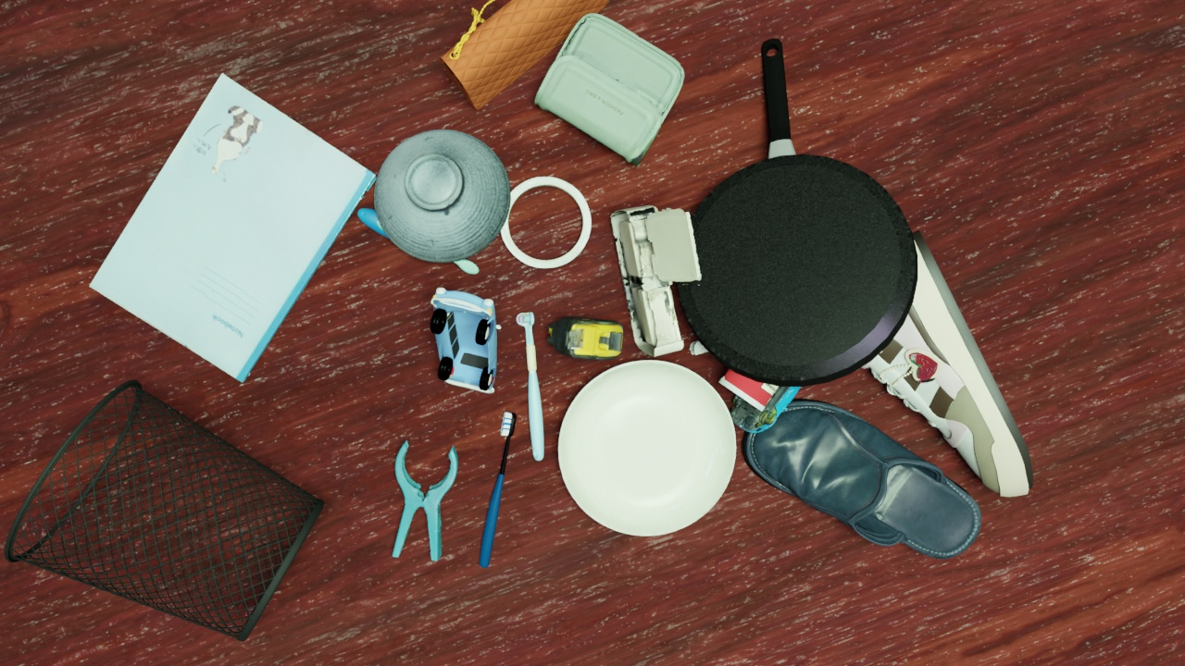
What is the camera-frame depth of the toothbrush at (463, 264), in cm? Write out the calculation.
Edge pixels: (357, 211), (476, 274)
Physical size across the view ≈ 13.7 cm
Size in pixels = √((476 − 357)² + (274 − 211)²) = 135 px
Focal length ≈ 850 px
Depth = focal length × physical size / size in pixels = 850 × 13.7 / 135 = 86.3 cm
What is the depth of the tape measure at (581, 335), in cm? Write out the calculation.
Edge pixels: (548, 335), (622, 341)
Physical size across the view ≈ 7.5 cm
Size in pixels = √((622 − 548)² + (341 − 335)²) = 74 px
Depth = focal length × physical size / size in pixels = 850 × 7.5 / 74 = 86.1 cm
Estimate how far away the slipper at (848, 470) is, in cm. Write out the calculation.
Edge pixels: (768, 427), (971, 543)
Physical size across the view ≈ 24.0 cm
Size in pixels = √((971 − 768)² + (543 − 427)²) = 234 px
Depth = focal length × physical size / size in pixels = 850 × 24.0 / 234 = 87.2 cm
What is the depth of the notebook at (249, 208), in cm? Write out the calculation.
Edge pixels: (298, 123), (162, 333)
Physical size across the view ≈ 25.1 cm
Size in pixels = √((298 − 162)² + (333 − 123)²) = 250 px
Depth = focal length × physical size / size in pixels = 850 × 25.1 / 250 = 85.3 cm
